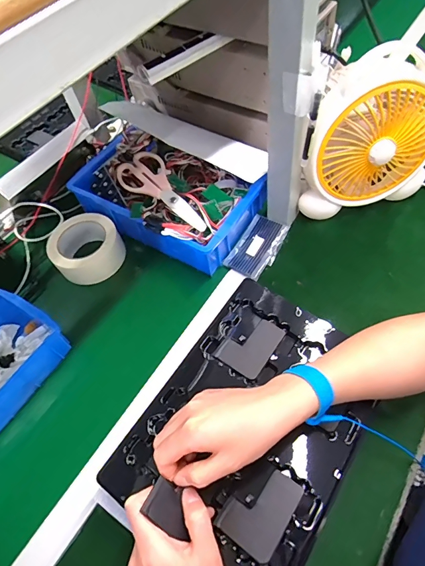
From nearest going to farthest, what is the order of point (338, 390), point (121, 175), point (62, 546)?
point (338, 390) < point (62, 546) < point (121, 175)

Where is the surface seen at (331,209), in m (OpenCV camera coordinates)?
(0.200, -0.123, 0.608)

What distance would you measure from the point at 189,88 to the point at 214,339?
0.47 meters

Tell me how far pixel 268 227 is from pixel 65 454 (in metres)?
0.46

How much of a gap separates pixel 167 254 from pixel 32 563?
0.43 meters

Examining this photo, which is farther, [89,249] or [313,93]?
[89,249]

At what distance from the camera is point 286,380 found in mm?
364

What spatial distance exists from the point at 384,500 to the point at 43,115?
3.108 feet

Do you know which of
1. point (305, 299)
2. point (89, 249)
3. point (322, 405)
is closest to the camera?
point (322, 405)

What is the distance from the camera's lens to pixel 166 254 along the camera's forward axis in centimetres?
62.9

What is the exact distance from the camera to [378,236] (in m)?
0.60

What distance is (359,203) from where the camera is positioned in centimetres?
59.7

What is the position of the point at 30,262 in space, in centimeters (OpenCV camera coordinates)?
(-29.8, -3.4, 62.5)

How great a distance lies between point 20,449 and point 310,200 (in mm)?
565

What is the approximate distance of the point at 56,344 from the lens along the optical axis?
53.8 cm

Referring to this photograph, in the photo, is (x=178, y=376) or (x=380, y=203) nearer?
(x=178, y=376)

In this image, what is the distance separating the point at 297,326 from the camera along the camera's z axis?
46.4cm

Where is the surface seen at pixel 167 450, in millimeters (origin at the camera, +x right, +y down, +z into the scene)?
(-39, 147, 334)

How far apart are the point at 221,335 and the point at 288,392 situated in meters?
0.14

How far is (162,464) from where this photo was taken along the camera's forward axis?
1.115ft

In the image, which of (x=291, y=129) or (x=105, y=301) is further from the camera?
(x=105, y=301)

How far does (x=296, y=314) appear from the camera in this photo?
1.557 ft

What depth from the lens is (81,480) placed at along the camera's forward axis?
483mm
